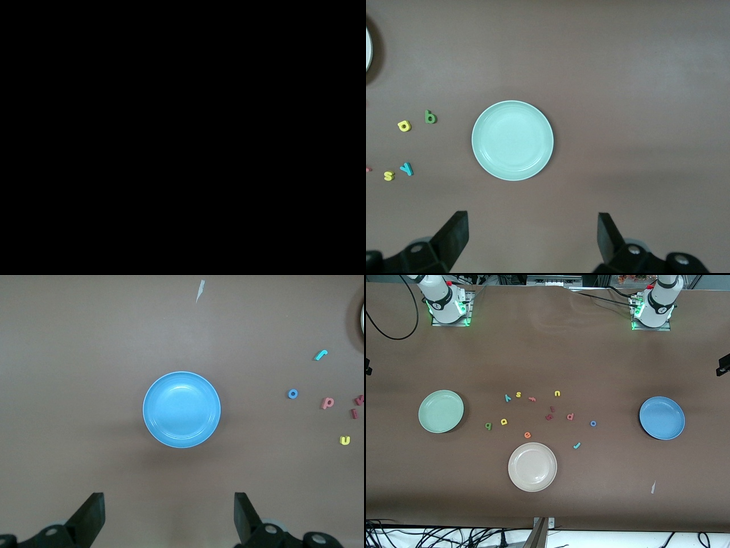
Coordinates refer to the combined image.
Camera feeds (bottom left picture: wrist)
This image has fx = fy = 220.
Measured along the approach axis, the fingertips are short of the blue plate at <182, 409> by 41.8 cm.
